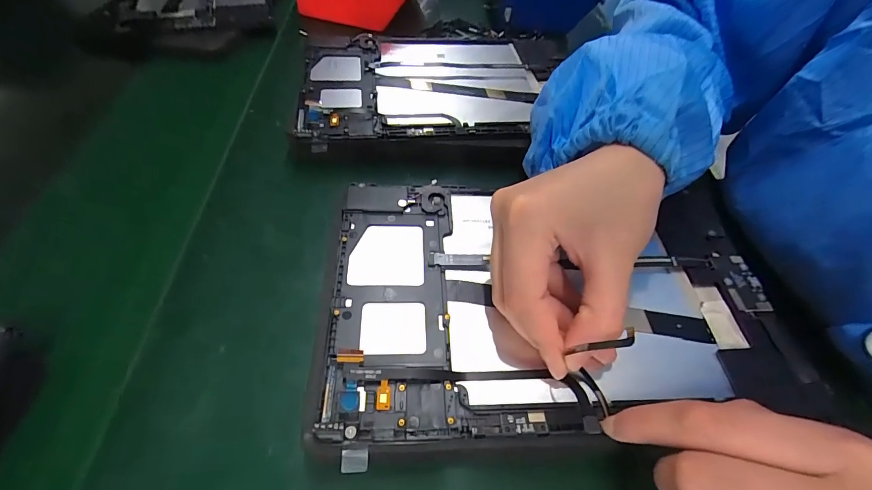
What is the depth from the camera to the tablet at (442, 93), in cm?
33.6
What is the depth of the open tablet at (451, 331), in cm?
22.1
